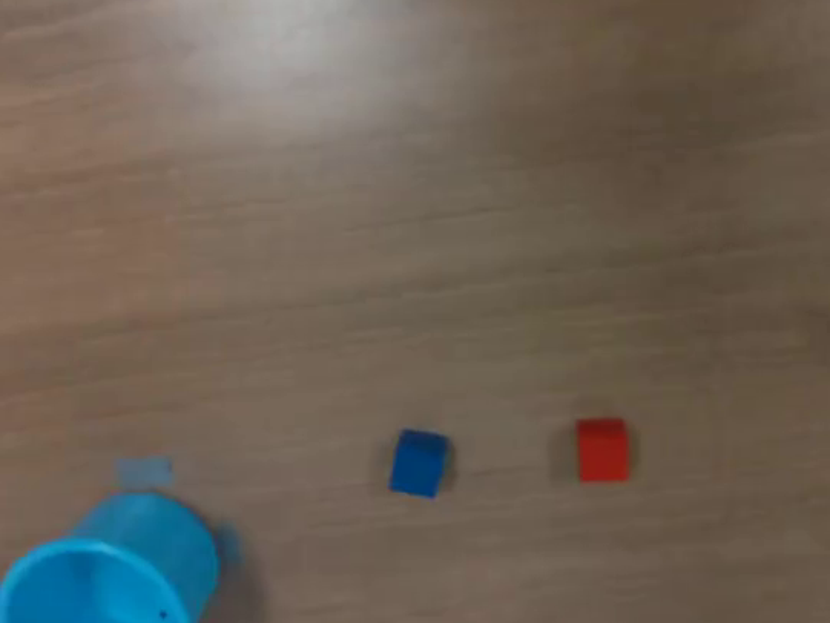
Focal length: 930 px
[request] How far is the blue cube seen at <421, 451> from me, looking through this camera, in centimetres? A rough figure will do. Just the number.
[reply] 50
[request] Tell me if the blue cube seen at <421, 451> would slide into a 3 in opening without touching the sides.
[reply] yes
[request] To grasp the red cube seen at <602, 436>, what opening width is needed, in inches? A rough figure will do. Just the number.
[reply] 1
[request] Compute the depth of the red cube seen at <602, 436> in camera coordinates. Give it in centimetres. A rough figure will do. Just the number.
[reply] 49
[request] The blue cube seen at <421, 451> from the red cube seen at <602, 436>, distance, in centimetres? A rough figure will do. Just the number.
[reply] 10
